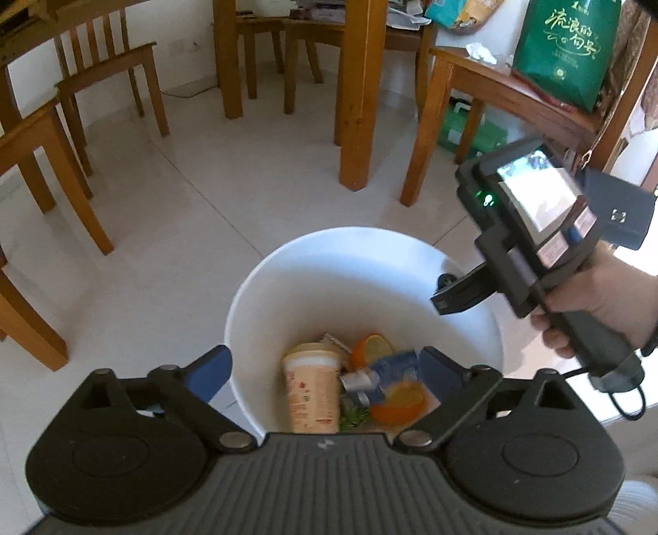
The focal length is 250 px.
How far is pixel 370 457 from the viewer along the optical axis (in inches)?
1.92

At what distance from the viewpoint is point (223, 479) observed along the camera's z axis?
3.8cm

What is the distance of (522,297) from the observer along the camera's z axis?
119 millimetres

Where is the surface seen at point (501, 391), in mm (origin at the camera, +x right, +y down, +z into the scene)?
(65, 44, 71)

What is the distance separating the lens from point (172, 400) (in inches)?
2.56

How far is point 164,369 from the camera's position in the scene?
82 mm

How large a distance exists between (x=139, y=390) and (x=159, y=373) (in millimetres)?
12

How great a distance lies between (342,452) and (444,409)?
3.5cm

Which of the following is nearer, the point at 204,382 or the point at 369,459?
the point at 369,459

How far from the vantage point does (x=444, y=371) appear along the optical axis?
98 mm

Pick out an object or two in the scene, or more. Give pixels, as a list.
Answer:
- white bin (288, 280)
- pale tiled floor (206, 173)
- blue wrapper (395, 366)
- green bag (564, 50)
- paper cup (313, 391)

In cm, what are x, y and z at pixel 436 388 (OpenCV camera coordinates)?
(5.1, 5.4, 10.4)

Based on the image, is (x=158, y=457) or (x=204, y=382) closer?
(x=158, y=457)

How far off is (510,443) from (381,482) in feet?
0.124

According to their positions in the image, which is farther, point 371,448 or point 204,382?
point 204,382

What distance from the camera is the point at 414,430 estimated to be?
2.23 inches

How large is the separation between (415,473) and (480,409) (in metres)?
0.037

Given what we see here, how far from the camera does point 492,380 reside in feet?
0.248
